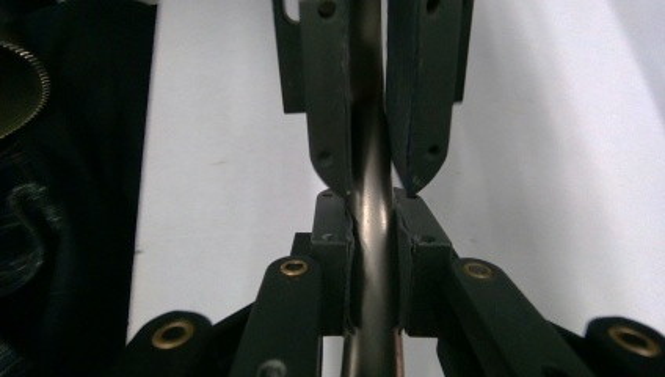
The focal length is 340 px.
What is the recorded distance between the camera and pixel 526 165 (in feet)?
0.483

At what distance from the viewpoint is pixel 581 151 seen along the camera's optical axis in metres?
0.150

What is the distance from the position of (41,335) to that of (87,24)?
0.201 m

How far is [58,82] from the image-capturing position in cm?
21.9

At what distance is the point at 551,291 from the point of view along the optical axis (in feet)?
0.427

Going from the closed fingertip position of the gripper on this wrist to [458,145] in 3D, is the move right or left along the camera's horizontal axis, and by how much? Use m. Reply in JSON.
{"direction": "right", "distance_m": 0.047}

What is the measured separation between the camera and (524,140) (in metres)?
0.151

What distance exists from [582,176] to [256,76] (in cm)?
15.1

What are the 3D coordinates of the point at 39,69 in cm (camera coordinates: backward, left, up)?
(-21.9, 18.9, 7.7)

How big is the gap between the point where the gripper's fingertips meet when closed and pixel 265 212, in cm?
4.4

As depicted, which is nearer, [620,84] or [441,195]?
[441,195]

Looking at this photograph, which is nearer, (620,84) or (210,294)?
(210,294)

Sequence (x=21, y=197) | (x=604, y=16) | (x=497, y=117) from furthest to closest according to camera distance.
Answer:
1. (x=21, y=197)
2. (x=604, y=16)
3. (x=497, y=117)

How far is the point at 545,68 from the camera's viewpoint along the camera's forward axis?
164mm

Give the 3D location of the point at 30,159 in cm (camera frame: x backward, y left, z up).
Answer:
(-20.7, 18.4, 1.8)

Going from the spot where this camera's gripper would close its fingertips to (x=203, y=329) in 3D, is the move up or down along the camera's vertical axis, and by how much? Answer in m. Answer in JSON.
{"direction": "down", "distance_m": 0.018}

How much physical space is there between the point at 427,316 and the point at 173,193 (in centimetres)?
11.0

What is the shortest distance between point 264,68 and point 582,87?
151 millimetres

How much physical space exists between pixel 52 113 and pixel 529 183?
27.3 centimetres

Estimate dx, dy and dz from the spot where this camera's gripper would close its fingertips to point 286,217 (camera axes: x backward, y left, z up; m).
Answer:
(-0.025, 0.027, -0.005)

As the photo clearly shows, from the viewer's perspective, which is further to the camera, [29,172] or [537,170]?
[29,172]

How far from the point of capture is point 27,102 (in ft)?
0.696

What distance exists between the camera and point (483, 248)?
0.135 m

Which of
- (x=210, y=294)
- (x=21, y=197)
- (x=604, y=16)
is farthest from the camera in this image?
(x=21, y=197)

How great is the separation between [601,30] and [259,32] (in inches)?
6.81

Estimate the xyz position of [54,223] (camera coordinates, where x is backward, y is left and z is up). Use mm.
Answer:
(-203, 167, -21)

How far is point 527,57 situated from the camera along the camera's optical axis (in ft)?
0.544
